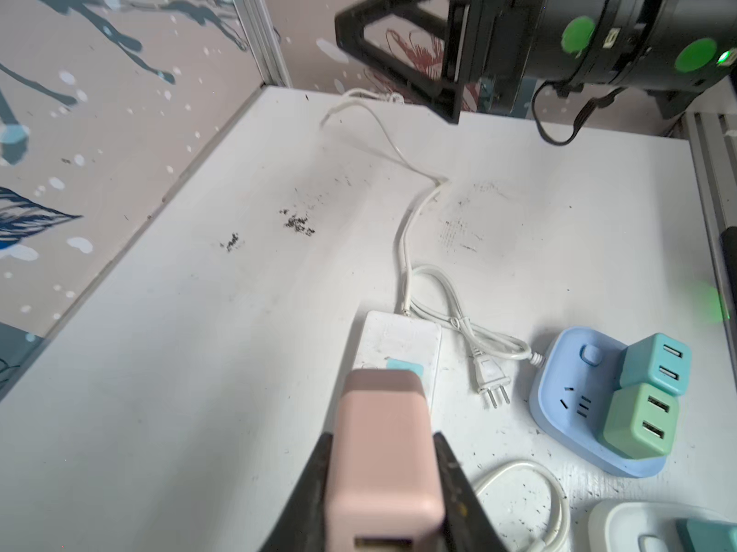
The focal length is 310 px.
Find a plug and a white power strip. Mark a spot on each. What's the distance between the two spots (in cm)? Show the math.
Plug: pixel (491, 380), depth ≈ 29.1 cm
White power strip: pixel (399, 343), depth ≈ 30.1 cm
Difference in the image plane ≈ 9.1 cm
Depth difference = 30.1 − 29.1 = 1.0 cm
Total distance = √(difference in the image plane² + depth difference²) = √(9.1² + 1.0²) = 9.2 cm
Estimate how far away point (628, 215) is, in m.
0.386
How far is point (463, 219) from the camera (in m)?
0.407
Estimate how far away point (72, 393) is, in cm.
34.0
